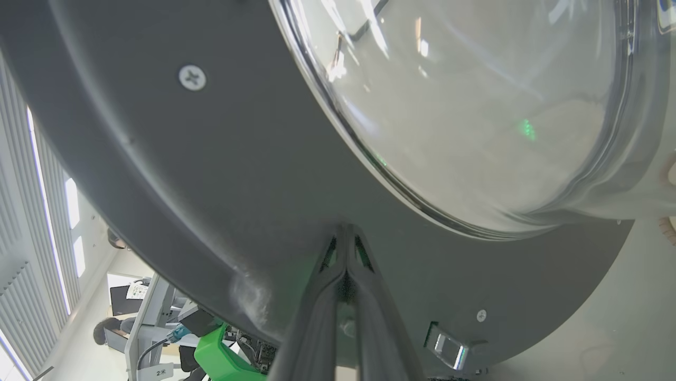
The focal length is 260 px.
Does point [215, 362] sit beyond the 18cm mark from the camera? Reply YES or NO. YES
